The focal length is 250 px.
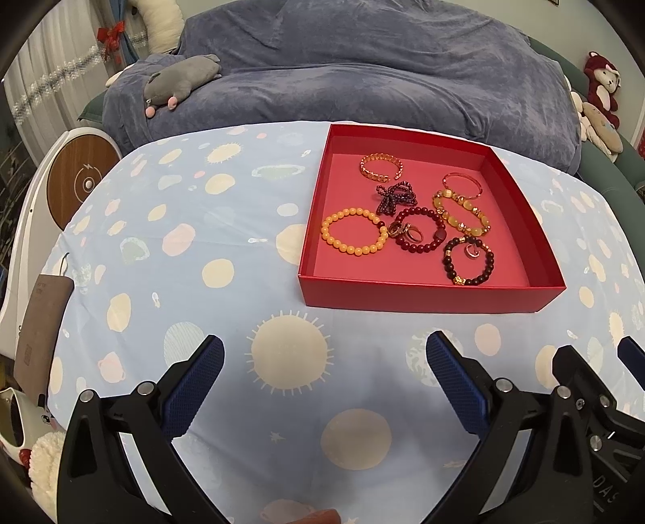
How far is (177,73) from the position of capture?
686 mm

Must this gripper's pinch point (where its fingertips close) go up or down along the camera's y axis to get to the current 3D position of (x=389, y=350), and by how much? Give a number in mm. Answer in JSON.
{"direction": "down", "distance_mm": 34}

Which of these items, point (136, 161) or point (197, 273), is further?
point (136, 161)

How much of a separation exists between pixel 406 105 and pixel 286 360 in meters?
0.840

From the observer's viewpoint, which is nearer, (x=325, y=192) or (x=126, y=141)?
(x=325, y=192)

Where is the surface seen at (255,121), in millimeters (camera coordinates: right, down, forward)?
(-238, -498, 754)

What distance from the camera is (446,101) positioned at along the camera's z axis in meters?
0.661

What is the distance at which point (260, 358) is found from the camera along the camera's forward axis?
0.593 feet

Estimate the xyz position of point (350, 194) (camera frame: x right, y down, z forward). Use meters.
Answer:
(0.032, -0.079, 0.282)

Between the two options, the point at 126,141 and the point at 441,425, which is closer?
the point at 441,425

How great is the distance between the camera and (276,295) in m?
0.214

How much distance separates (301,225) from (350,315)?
0.112 metres

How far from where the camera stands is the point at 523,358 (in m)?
0.161

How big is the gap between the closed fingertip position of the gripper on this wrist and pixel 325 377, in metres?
0.066

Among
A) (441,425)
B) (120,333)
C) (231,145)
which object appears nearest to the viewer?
(441,425)

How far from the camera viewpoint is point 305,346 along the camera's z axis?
187mm

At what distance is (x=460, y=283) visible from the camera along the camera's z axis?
20.4 centimetres

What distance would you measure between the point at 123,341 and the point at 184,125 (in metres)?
0.911

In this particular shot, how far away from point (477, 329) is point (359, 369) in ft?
0.368

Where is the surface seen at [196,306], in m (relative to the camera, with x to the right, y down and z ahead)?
(-0.118, 0.041, 0.208)

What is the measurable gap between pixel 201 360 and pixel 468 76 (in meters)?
1.346

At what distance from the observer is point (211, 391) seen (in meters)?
0.164

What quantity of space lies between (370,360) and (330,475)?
9.6cm

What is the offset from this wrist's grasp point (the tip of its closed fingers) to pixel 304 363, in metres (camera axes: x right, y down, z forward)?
(-0.014, 0.043, 0.048)

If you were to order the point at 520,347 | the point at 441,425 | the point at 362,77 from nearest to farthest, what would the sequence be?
the point at 441,425, the point at 520,347, the point at 362,77

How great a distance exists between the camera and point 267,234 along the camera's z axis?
0.254 metres

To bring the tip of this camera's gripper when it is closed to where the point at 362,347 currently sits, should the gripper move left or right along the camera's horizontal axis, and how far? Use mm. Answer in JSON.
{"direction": "right", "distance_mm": 31}
